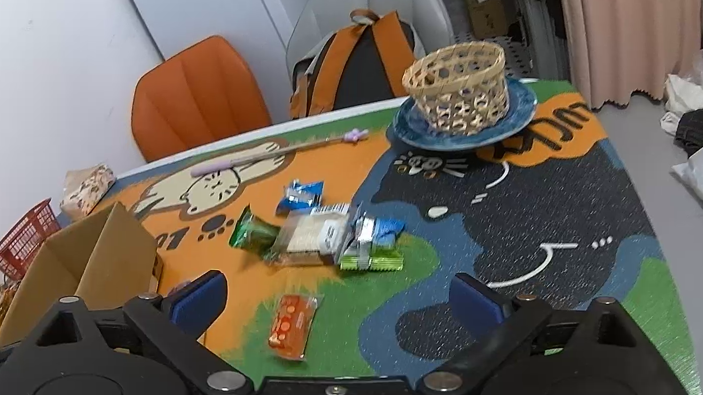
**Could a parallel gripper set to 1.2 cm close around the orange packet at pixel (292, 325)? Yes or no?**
No.

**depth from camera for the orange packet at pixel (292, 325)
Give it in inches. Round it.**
10 in.

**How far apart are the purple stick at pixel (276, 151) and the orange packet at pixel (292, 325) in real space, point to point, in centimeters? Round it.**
31 cm.

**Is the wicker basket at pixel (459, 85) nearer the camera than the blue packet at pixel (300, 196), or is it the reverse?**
The wicker basket.

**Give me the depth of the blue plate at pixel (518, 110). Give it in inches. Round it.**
13 in.

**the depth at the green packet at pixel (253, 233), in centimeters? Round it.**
34 cm.

